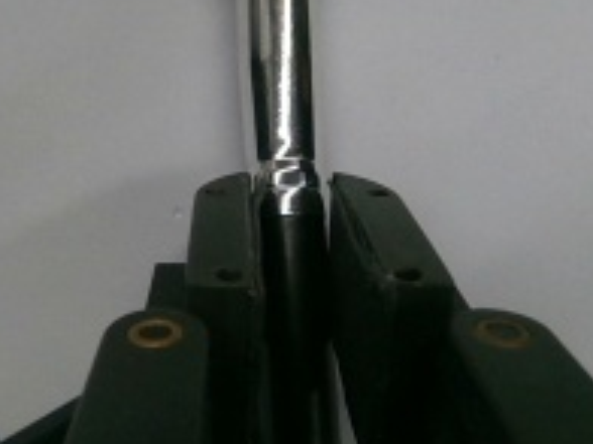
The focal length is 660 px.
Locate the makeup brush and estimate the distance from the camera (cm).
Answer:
(279, 58), 9.7 cm

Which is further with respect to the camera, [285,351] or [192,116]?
[192,116]

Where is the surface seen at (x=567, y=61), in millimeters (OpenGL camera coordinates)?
(49, 30, -125)

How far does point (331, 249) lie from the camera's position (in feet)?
0.303

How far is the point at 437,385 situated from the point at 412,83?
0.207 ft

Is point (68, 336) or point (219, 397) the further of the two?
point (68, 336)

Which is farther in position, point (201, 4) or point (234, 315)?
point (201, 4)

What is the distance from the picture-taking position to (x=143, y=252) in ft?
0.361

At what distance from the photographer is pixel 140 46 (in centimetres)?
11.7

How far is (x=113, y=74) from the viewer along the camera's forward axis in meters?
0.115

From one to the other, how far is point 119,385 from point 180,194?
5.6cm

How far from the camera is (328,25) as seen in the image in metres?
0.121

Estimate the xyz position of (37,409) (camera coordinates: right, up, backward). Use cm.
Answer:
(-4.2, -3.0, -10.3)

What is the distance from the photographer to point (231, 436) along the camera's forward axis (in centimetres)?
7.5

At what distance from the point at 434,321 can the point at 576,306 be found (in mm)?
54

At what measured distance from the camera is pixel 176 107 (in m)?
0.115

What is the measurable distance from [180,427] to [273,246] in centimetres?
4.1

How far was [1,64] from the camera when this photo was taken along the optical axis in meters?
0.113
